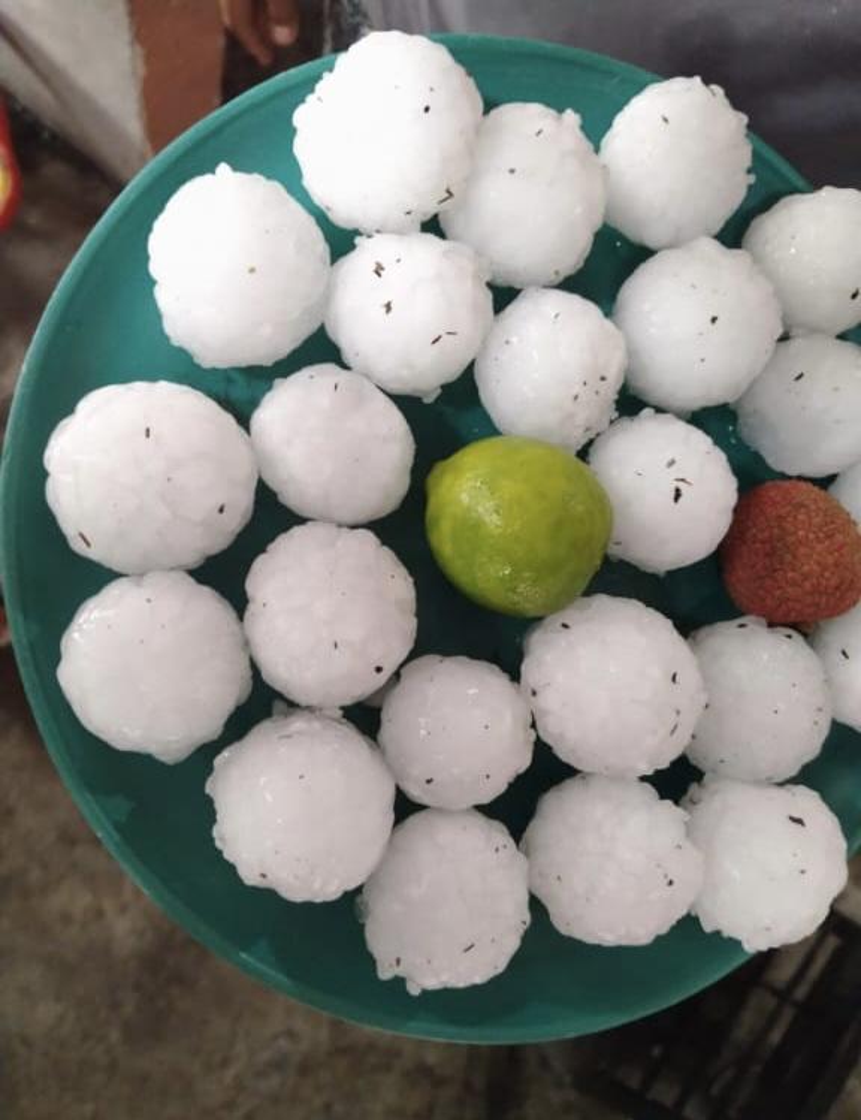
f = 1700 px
* **range to the round ice ball at (150, 477):** 41 centimetres.
* **depth reading for the green lime:** 41 centimetres.
* **the green lime at (517, 524) to the round ice ball at (150, 477) straight line:** 9 centimetres.
